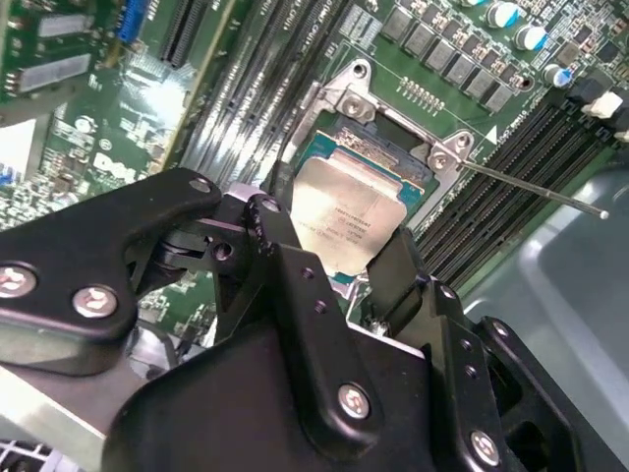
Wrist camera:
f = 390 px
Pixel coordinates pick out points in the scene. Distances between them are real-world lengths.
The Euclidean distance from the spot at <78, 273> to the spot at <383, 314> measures 9.5 centimetres.
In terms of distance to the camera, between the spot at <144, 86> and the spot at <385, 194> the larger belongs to the spot at <144, 86>.
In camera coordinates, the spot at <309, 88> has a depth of 16.4 centimetres.
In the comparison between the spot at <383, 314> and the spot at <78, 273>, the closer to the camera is the spot at <78, 273>.
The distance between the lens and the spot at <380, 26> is 15.1 centimetres.
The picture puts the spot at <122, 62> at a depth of 16.1 centimetres.
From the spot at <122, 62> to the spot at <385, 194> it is 12.3 centimetres.
